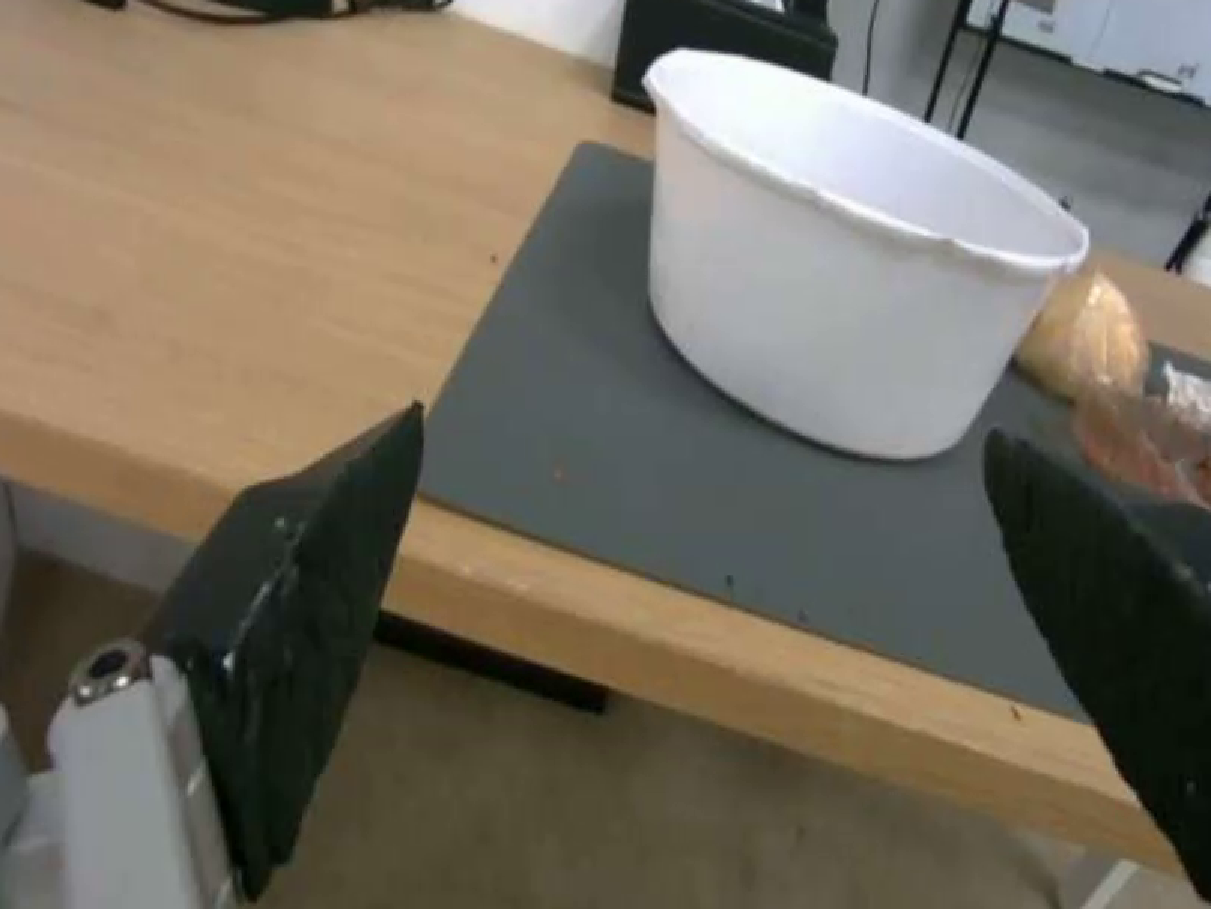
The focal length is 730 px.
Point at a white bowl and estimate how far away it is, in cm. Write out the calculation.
Location: (853, 270)
Edges: (654, 175), (1009, 353)
Size in the image = √((1009 - 654)² + (353 - 175)²) = 397 px
Real size ≈ 18.5 cm
Depth = focal length × real size / size in the image = 730 × 18.5 / 397 = 34.0 cm
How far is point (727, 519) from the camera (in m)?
0.304
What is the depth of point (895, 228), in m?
0.295
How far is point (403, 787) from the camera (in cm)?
106.0
